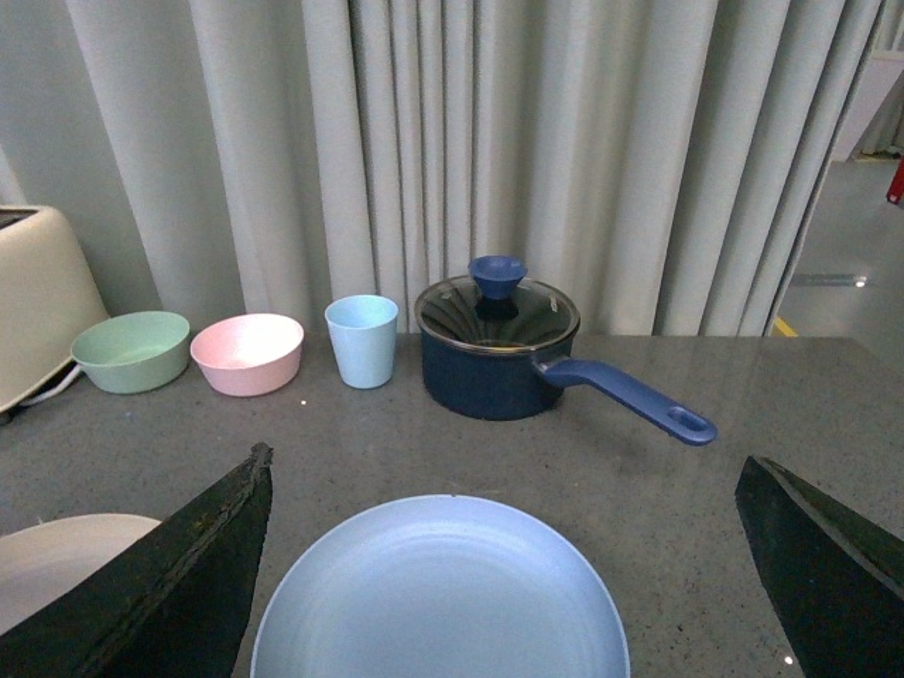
How far to the side of the end effector does the beige plate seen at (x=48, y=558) lie? Use millimetres. -> left: 296 mm
Ignoring left-right and up-down, how far ahead of the fingers along the approach axis is the beige plate? Use millimetres. -> approx. 191 mm
Which one, up or down in the camera frame, makes the tool point straight at the beige plate? -> down
